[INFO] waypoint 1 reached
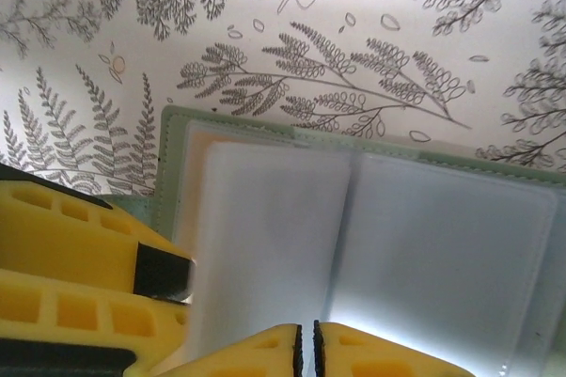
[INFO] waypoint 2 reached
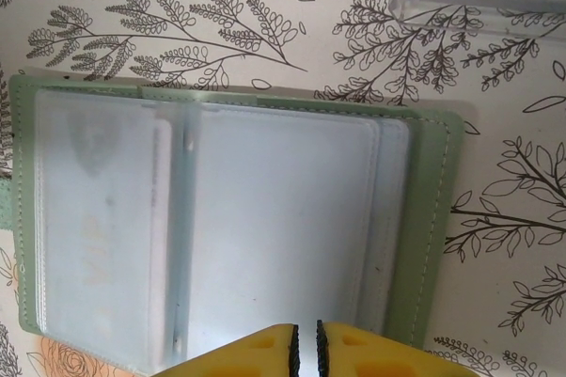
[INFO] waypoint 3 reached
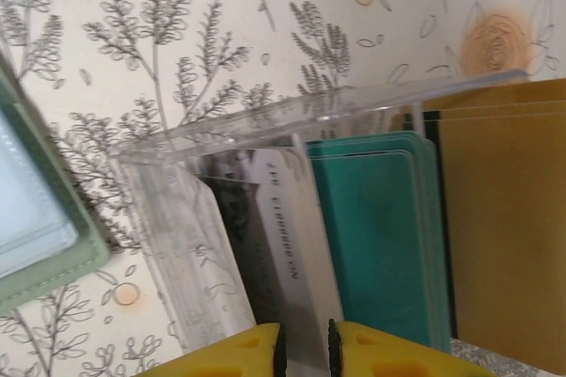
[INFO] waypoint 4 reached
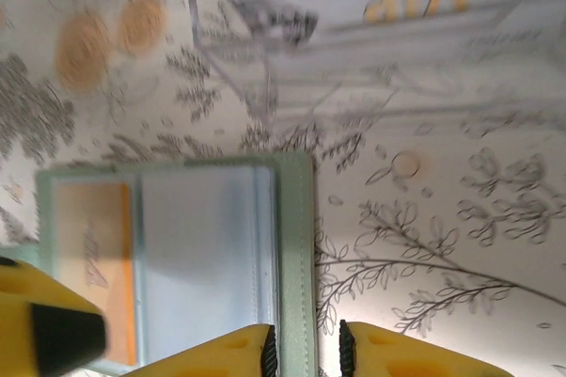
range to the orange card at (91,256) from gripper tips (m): 0.144
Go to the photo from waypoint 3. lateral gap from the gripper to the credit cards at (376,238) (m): right by 0.020
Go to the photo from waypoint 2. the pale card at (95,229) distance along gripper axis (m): 0.047
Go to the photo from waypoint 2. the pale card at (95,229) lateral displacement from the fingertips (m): left by 0.077
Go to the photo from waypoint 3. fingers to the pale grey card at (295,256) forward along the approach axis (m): 0.014
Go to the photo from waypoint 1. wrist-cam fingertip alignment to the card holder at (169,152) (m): left by 0.057, then up by 0.024
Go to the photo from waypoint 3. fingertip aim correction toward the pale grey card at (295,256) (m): left by 0.003, then up by 0.016
